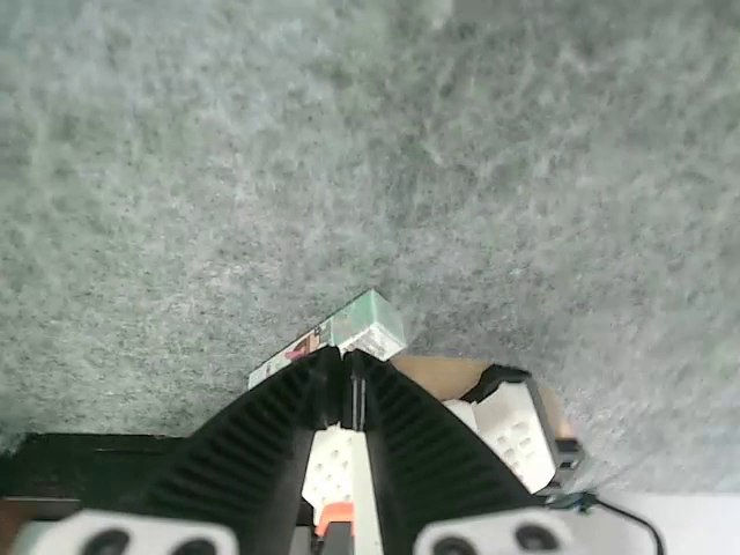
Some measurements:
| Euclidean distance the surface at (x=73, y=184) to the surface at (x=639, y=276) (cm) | 16.9 |
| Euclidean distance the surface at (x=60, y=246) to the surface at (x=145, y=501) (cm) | 9.6 |
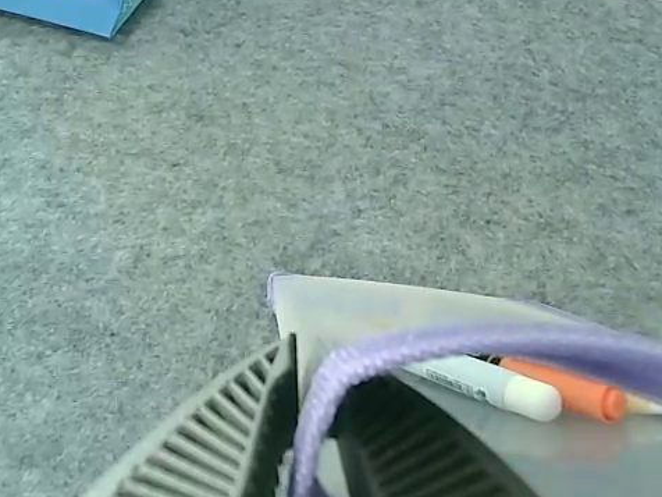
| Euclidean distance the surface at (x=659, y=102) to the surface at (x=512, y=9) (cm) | 11.5 |
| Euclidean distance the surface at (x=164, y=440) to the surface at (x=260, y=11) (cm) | 36.5 |
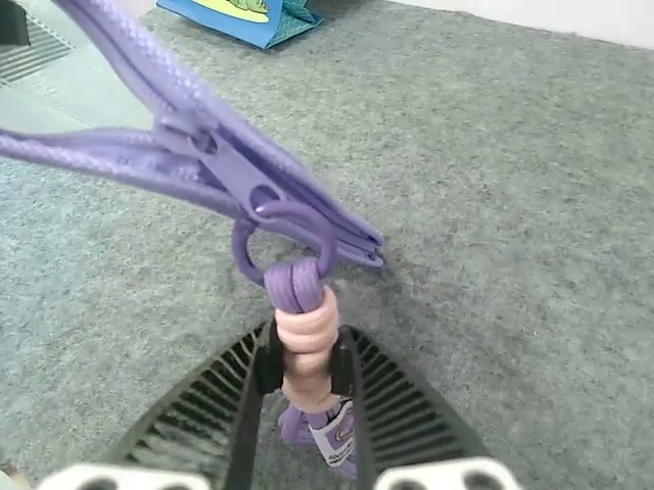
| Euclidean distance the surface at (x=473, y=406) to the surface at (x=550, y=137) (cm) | 20.5 |
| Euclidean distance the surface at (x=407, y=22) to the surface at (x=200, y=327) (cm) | 36.8 |
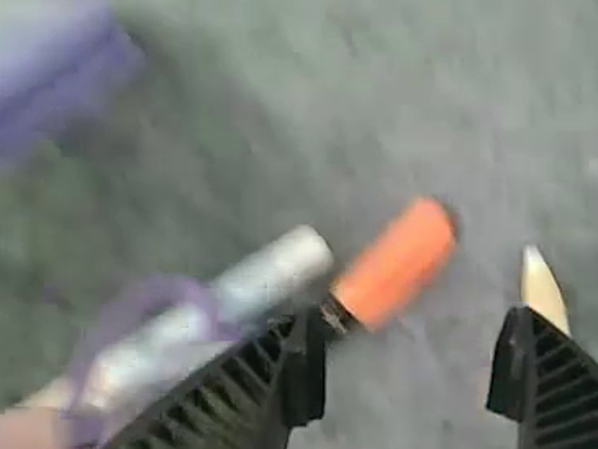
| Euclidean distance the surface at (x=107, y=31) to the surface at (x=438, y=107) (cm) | 11.4 |
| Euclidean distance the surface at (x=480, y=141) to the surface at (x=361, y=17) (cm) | 6.0 |
